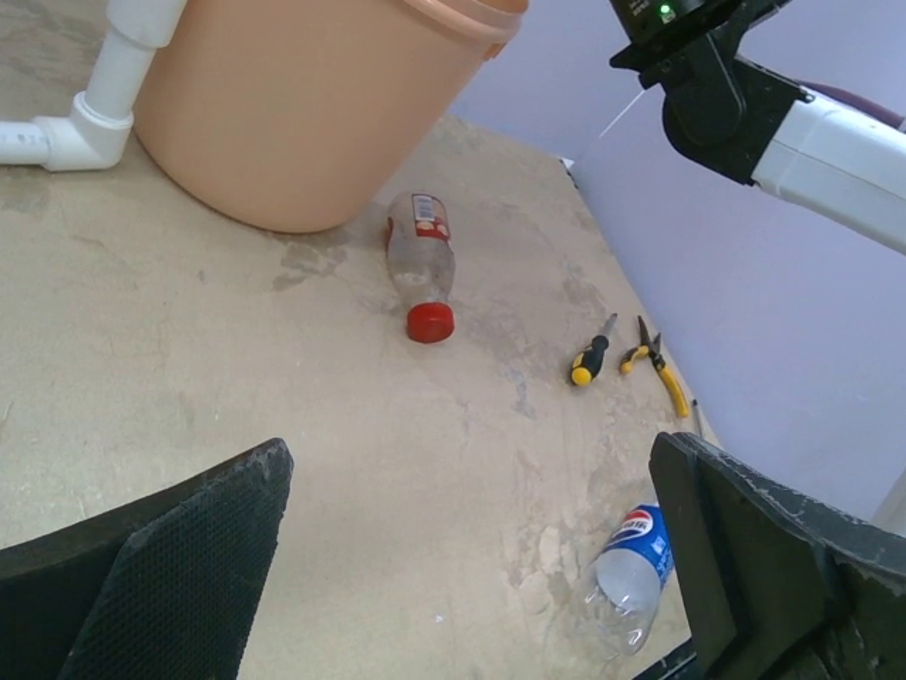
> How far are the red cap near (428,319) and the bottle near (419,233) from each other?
Somewhere around 8.6 cm.
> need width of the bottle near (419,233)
I'd put it at 6.1 cm.
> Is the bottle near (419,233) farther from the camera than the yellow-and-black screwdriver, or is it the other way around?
That would be the yellow-and-black screwdriver.
